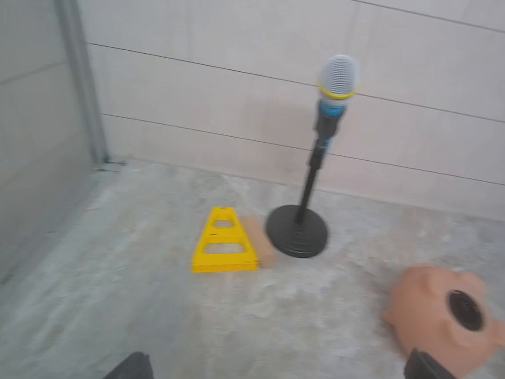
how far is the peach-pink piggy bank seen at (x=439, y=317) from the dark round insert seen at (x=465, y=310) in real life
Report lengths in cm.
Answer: 3.4 cm
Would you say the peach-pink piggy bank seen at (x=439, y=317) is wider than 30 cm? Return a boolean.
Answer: false
